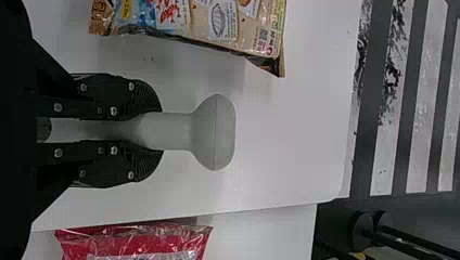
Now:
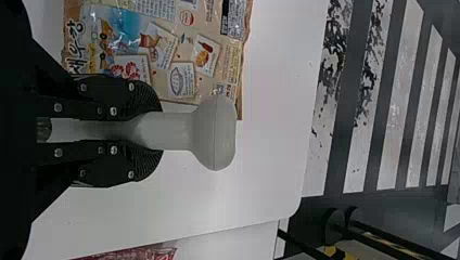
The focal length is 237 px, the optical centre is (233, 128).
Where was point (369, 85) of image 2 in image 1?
[393, 81]
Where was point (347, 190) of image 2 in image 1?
[374, 192]
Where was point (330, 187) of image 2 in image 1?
[356, 189]
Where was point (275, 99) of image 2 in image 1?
[313, 66]
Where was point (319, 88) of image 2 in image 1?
hidden
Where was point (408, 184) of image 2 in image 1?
[440, 188]
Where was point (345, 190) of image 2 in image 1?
[372, 192]
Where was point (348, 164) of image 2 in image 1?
[374, 164]
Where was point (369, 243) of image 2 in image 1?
[403, 249]
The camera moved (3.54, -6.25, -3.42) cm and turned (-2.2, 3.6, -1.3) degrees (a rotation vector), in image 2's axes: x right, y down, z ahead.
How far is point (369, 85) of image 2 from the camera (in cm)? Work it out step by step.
Match in image 1: (393, 81)
Lens distortion: small
Without the rotation = (393, 81) rotated by (2.2, -3.6, 1.3) degrees = (374, 77)
Shift in y = 77 - 85 = -8 px, too small to triangulate
Estimated depth ≈ 224.6 cm
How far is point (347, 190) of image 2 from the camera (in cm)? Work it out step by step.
Match in image 1: (374, 192)
Lens distortion: small
Without the rotation = (374, 192) rotated by (2.2, -3.6, 1.3) degrees = (352, 183)
Shift in y = 183 - 190 = -7 px, too small to triangulate
Estimated depth ≈ 218.3 cm
